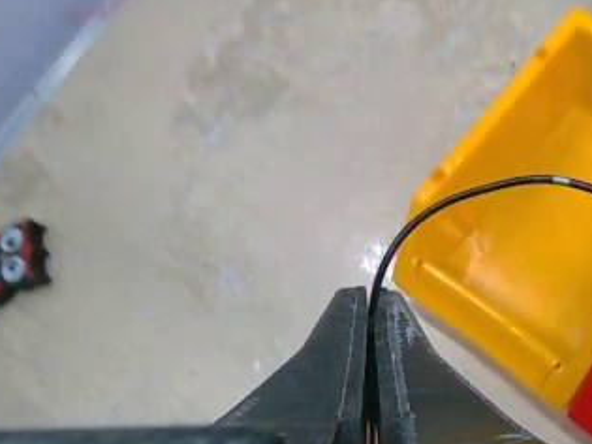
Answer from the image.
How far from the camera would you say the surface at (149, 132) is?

56.3 centimeters

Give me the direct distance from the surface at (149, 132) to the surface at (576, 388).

35.6 centimeters

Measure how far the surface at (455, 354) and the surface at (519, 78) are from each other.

16.2 centimeters

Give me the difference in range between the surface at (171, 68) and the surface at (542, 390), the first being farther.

21.1 centimeters

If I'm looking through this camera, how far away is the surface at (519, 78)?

38.7 centimeters

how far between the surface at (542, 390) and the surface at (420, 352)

29.3 centimeters

